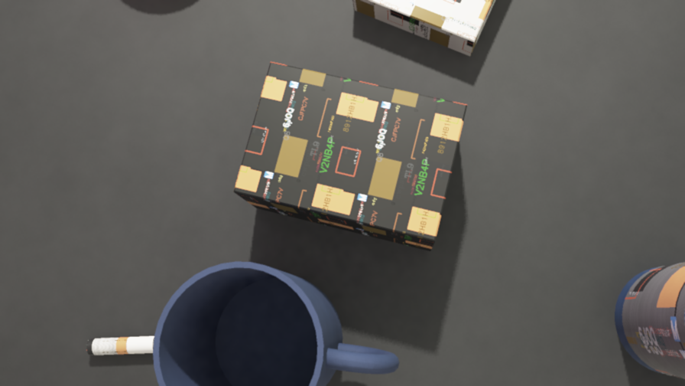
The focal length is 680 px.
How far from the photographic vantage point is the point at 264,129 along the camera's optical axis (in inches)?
15.50

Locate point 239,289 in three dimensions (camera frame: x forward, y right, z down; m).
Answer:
(0.432, -0.066, 0.061)

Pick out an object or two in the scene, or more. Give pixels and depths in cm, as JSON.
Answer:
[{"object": "mug", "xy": [255, 332], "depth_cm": 43.3}, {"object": "battery", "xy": [120, 345], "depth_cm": 43.3}, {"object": "box", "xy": [351, 155], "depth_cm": 38.7}]

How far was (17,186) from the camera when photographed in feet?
1.54

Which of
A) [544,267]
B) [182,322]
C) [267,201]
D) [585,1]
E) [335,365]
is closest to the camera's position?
[335,365]

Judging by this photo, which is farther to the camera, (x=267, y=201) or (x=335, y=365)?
(x=267, y=201)

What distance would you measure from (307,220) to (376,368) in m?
0.13

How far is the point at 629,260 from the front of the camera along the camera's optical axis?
425 mm

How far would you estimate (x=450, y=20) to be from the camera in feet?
1.43

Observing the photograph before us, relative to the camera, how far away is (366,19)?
0.47 meters

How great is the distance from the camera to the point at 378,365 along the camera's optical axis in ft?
1.12

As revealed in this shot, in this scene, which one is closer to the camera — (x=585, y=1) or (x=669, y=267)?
(x=669, y=267)

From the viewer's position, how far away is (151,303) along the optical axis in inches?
17.57

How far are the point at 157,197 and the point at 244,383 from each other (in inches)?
5.39

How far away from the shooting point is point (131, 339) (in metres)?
0.43

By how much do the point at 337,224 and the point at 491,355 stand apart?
0.13 m

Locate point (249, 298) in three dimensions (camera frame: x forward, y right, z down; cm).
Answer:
(43.7, -6.0, 6.8)

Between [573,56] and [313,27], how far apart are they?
17.7cm
